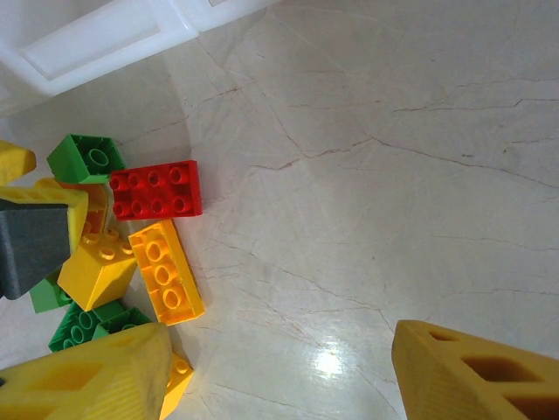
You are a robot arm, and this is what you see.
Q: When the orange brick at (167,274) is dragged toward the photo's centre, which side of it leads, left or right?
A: Right.
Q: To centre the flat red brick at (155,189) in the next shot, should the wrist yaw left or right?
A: Left.
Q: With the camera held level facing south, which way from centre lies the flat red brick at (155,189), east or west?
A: East.
